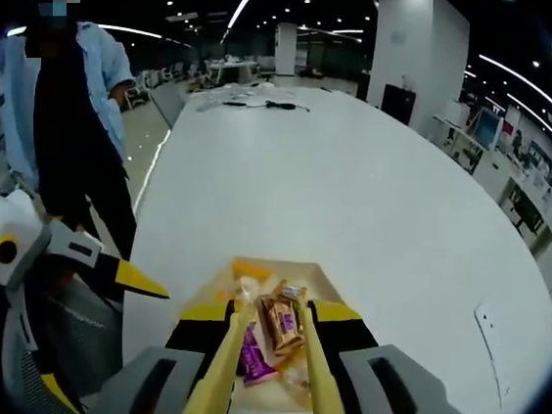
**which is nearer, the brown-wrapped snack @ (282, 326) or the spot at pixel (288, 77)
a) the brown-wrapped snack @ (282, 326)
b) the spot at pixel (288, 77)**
a

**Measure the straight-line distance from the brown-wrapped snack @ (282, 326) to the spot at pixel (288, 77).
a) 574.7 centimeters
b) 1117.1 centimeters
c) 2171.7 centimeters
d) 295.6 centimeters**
a

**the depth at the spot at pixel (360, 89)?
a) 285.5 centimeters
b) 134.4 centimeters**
a

